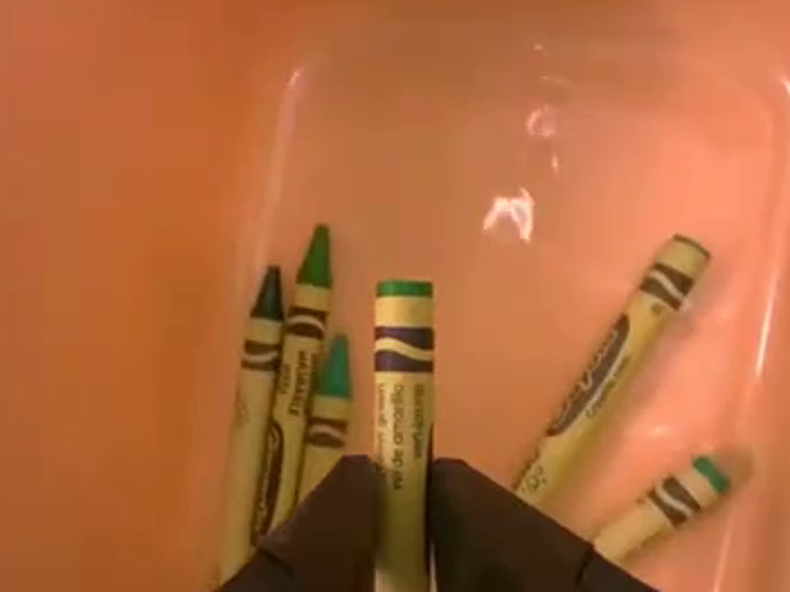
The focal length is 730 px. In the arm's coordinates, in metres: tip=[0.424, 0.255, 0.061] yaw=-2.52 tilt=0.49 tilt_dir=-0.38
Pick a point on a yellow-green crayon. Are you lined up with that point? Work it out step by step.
Yellow-green crayon: at (397, 458)
Spot straight below the gripper: (451, 462)
Gap right in the picture ~ 0.000 m
Gap up in the picture ~ 0.005 m
Picture right, in the arm's axes = (cos(yaw), sin(yaw)) = (cos(-2.52), sin(-2.52)) = (-0.813, -0.582)
Picture up, in the arm's axes = (-sin(yaw), cos(yaw)) = (0.582, -0.813)
Move = gap right * picture right + gap up * picture up = 0.000 * (-0.813, -0.582) + 0.005 * (0.582, -0.813) = (0.003, -0.004) m
Target = tip + move = (0.424, 0.255) + (0.003, -0.004) = (0.427, 0.251) m
Distance to move = sqrt(0.003**2 + (-0.004)**2) = 0.005 m
Lined up (within 0.02 m)? 0.005 < 0.02, so yes
